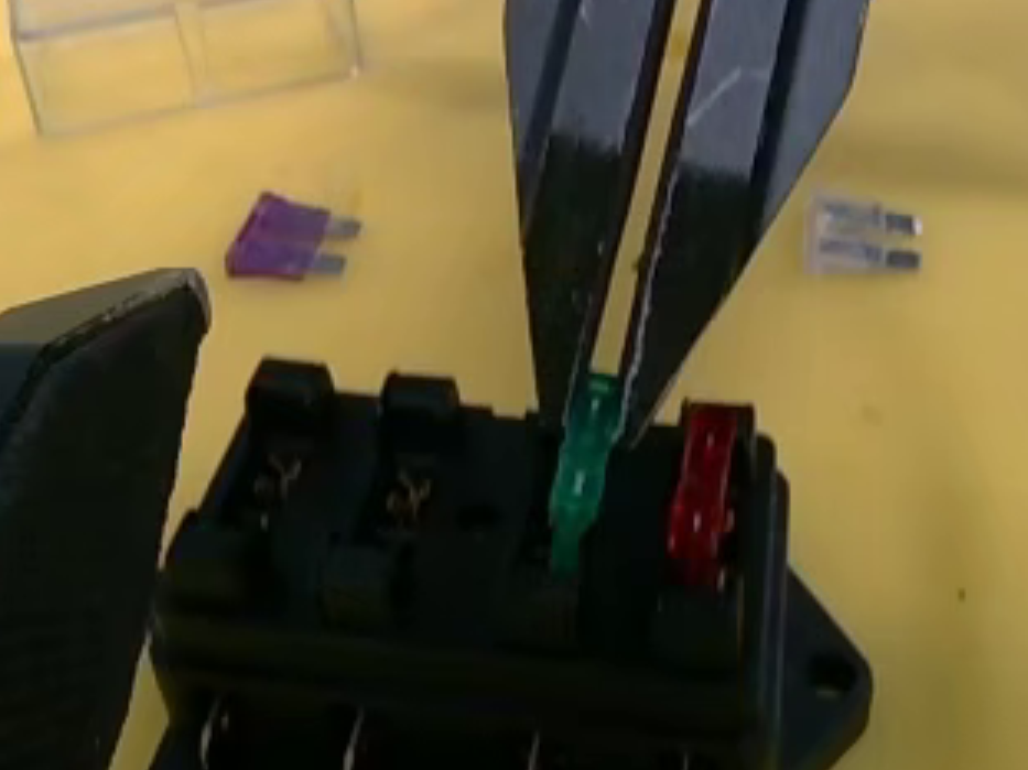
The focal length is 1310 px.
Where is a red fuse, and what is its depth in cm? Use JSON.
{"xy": [705, 487], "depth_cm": 12.8}
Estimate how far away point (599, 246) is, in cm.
12.7
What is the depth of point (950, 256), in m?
0.203
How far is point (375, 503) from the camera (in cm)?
14.0
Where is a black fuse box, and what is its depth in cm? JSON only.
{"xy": [490, 692], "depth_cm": 12.4}
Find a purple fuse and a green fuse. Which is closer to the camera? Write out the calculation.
Purple fuse: at (285, 236), depth: about 21.8 cm
Green fuse: at (586, 467), depth: about 12.8 cm
Compare the depths: 12.8 < 21.8
Closer: green fuse
